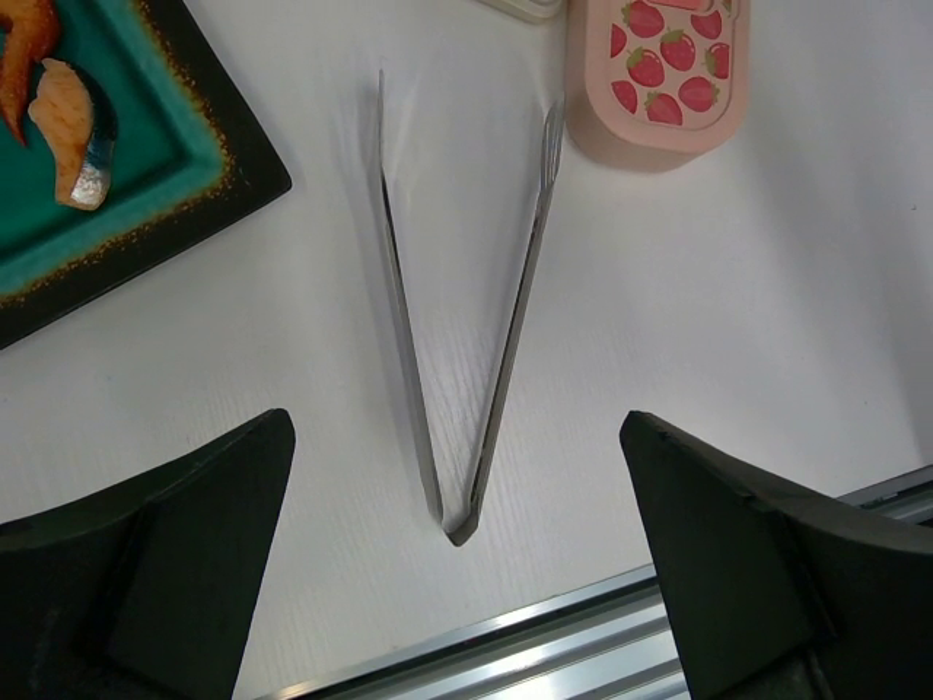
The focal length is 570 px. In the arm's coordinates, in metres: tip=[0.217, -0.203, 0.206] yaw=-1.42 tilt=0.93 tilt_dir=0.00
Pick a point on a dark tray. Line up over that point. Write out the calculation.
Dark tray: pixel (241, 161)
Spot straight below the gripper: (399, 402)
Gap right in the picture ≈ -0.090 m
Gap up in the picture ≈ 0.132 m
Picture right, in the arm's axes = (cos(yaw), sin(yaw)) = (cos(-1.42), sin(-1.42)) = (0.150, -0.989)
Picture up, in the arm's axes = (-sin(yaw), cos(yaw)) = (0.989, 0.150)
Move = gap right × picture right + gap up × picture up = -0.090 × (0.150, -0.989) + 0.132 × (0.989, 0.150) = (0.117, 0.109) m
Goal = tip + move = (0.217, -0.203) + (0.117, 0.109) = (0.334, -0.094) m
Distance to move = √(0.117² + 0.109²) = 0.160 m
Lined up before moving (within 0.02 m)? 0.160 ≥ 0.02, so no
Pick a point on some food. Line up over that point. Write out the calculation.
Food: pixel (66, 110)
Spot straight below the gripper: (399, 402)
Gap right in the picture ≈ -0.177 m
Gap up in the picture ≈ 0.151 m
Picture right, in the arm's axes = (cos(yaw), sin(yaw)) = (cos(-1.42), sin(-1.42)) = (0.150, -0.989)
Picture up, in the arm's axes = (-sin(yaw), cos(yaw)) = (0.989, 0.150)
Move = gap right × picture right + gap up × picture up = -0.177 × (0.150, -0.989) + 0.151 × (0.989, 0.150) = (0.123, 0.198) m
Goal = tip + move = (0.217, -0.203) + (0.123, 0.198) = (0.340, -0.005) m
Distance to move = √(0.123² + 0.198²) = 0.233 m
Lined up before moving (within 0.02 m)? 0.233 ≥ 0.02, so no
